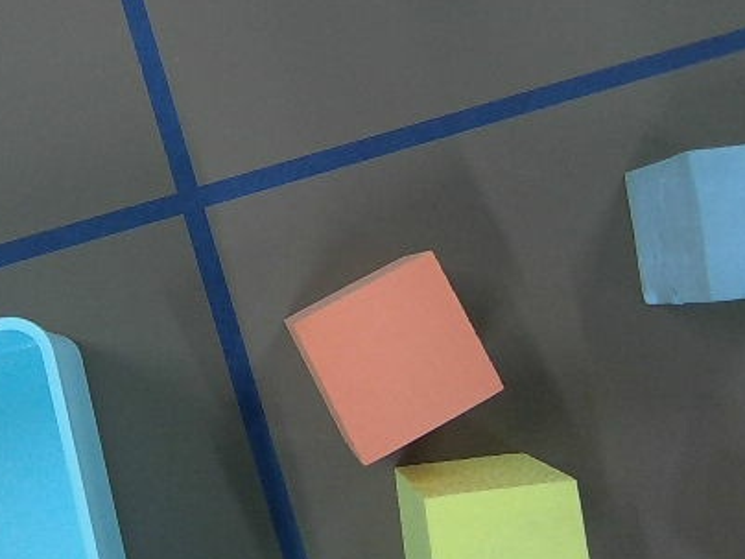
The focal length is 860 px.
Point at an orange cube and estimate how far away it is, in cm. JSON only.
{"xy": [397, 358], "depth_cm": 32.9}
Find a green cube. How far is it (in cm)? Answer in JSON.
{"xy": [495, 535], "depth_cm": 32.0}
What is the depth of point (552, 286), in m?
0.394
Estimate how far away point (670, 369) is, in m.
0.393
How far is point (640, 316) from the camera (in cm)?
39.5
